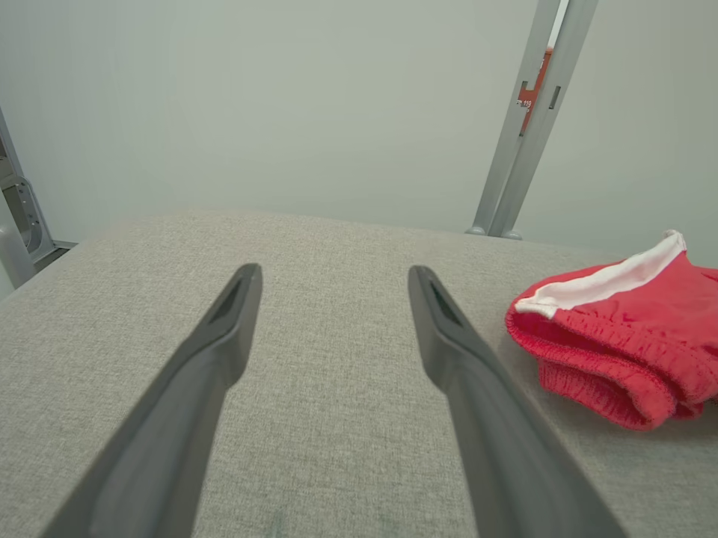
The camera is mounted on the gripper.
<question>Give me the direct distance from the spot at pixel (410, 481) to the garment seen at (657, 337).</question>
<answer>Approx. 143 mm.</answer>
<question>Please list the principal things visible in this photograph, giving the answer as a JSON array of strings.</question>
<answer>["red and white fabric item", "grey textured surface", "two grey gripper fingers", "pale wall or panel", "metal upright post"]</answer>
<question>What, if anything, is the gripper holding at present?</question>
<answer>Nothing; the gripper is empty.</answer>
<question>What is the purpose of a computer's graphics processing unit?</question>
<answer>A graphics processing unit performs many calculations in parallel, chiefly to render images and video.</answer>
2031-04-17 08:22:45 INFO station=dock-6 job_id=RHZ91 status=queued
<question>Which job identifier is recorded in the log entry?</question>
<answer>The recorded job identifier is RHZ91.</answer>
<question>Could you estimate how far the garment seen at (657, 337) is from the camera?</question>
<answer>Approx. 195 mm.</answer>
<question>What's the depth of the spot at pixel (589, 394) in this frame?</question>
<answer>Approx. 210 mm.</answer>
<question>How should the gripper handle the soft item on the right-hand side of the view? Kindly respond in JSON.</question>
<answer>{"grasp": "pinch a raised fold of the fabric between the fingers", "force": "gentle but firm", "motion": "lift slowly", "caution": "avoid snagging or stretching the material"}</answer>
